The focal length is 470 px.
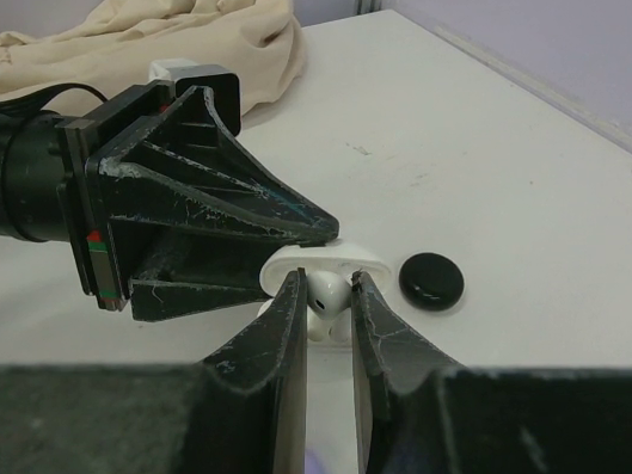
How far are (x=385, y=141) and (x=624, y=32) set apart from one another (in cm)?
27.3

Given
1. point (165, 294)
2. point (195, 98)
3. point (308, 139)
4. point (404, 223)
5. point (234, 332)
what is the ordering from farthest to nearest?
point (308, 139) > point (404, 223) > point (234, 332) > point (195, 98) > point (165, 294)

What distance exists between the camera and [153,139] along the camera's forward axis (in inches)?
7.09

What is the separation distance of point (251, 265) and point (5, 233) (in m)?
0.111

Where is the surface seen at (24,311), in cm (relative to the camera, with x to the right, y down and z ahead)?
(-19.8, 5.0, 32.6)

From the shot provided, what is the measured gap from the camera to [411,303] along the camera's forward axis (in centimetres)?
34.7

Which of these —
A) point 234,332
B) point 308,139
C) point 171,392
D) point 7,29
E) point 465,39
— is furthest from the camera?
point 465,39

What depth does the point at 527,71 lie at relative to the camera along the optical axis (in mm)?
571

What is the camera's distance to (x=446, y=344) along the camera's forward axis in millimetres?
326

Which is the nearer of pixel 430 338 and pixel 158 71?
pixel 158 71

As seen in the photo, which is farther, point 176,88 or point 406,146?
point 406,146

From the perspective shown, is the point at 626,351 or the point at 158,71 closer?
the point at 158,71

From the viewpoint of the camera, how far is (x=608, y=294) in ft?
1.193

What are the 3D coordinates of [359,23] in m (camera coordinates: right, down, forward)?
(0.063, -0.315, 0.674)

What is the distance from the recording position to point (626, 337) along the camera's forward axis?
1.108 feet

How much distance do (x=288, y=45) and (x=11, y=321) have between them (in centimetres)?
37.1

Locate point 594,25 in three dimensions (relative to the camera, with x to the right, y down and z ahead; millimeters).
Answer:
(302, -229, 482)

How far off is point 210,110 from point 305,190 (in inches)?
8.48

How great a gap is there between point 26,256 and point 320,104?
321 mm

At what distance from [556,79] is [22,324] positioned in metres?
0.591

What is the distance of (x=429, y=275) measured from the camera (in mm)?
345

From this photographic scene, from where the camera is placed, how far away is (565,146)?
499 mm

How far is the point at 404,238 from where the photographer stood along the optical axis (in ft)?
1.287
